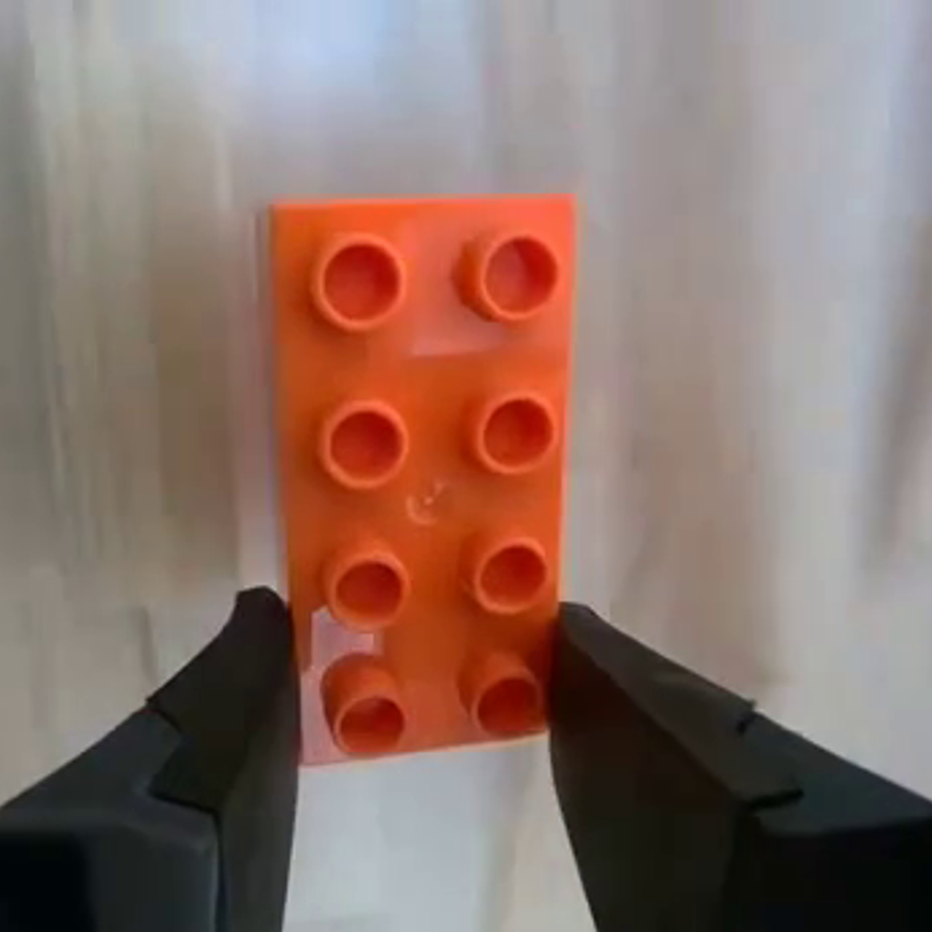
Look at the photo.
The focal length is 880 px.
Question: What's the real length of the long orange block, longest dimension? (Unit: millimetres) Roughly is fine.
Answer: 60

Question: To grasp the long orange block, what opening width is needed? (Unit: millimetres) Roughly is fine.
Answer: 31

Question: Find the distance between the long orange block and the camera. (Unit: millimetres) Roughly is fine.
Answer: 88

